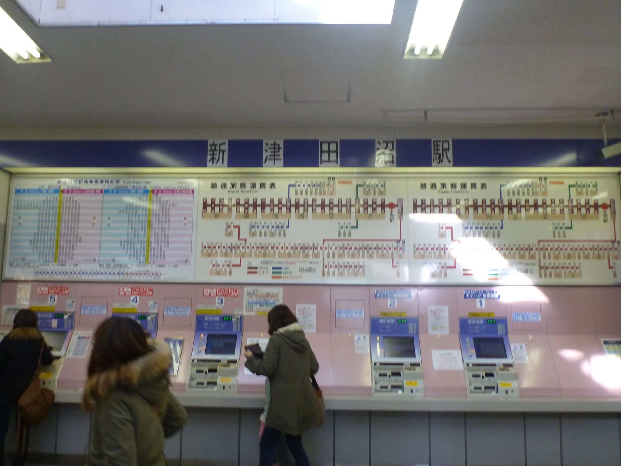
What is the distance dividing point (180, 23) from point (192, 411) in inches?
112

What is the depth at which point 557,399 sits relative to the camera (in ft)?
11.2

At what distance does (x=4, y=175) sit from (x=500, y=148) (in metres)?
4.41

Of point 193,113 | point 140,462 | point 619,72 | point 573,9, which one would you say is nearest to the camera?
point 140,462

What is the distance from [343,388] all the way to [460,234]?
5.41ft

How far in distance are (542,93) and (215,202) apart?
2.78 m

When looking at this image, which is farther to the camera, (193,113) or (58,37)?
(193,113)

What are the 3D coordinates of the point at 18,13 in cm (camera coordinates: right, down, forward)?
(-158, -119, 240)

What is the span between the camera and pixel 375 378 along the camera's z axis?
3.52 m

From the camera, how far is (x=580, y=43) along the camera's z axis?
8.63 ft

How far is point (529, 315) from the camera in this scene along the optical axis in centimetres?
375

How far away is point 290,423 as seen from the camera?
9.09 feet

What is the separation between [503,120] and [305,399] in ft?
9.12

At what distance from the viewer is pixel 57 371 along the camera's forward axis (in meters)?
3.68

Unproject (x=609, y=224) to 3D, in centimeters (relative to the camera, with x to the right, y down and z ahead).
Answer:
(259, -8, 384)

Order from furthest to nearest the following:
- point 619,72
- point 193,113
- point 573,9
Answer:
point 193,113, point 619,72, point 573,9

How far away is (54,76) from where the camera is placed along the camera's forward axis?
310 centimetres

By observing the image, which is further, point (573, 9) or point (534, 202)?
point (534, 202)

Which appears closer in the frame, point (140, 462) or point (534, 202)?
point (140, 462)

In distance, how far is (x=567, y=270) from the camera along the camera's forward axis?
12.5 ft

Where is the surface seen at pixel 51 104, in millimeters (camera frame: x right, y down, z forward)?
(-2088, -1036, 3570)

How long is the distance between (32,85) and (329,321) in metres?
2.92

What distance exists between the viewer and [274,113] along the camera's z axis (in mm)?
3662
